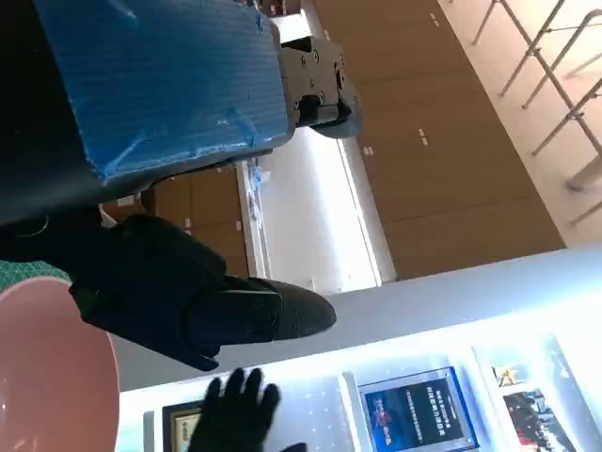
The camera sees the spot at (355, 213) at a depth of 2.02 meters.
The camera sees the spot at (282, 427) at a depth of 1.12 meters.
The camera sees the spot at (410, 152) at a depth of 2.03 meters.
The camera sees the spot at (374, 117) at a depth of 2.11 meters.
